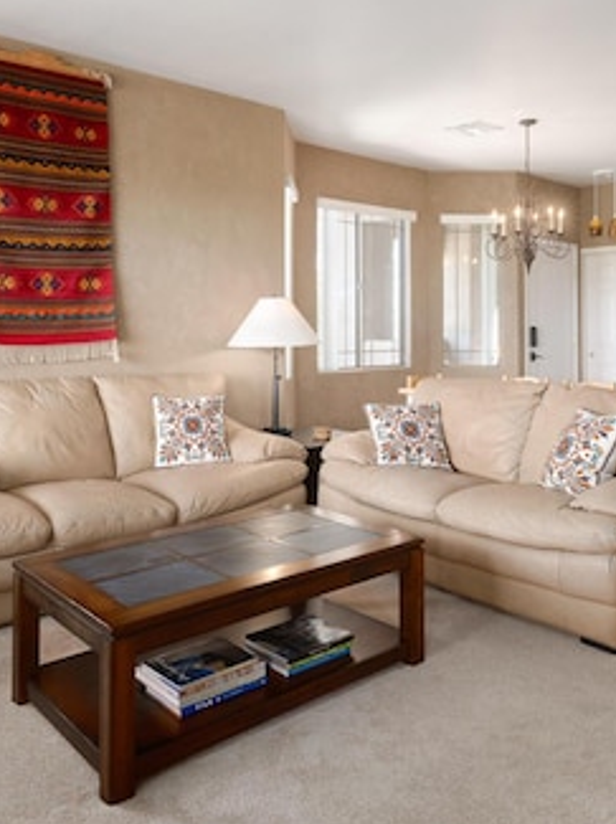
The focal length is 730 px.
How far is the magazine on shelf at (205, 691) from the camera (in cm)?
208.2
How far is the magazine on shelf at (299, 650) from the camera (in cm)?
236.1
